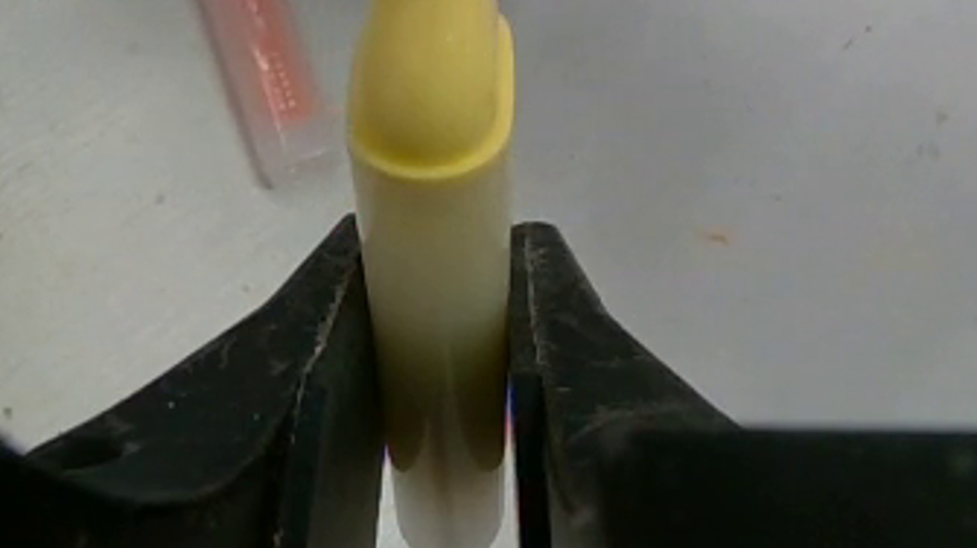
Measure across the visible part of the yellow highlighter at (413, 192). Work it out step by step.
True size ≈ 1.3 cm
Opposite edges: (357, 192), (508, 192)
Size in the image = 508 - 357 = 151 px
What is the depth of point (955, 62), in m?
0.48
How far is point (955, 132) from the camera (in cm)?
46.7
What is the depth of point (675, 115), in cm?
40.6
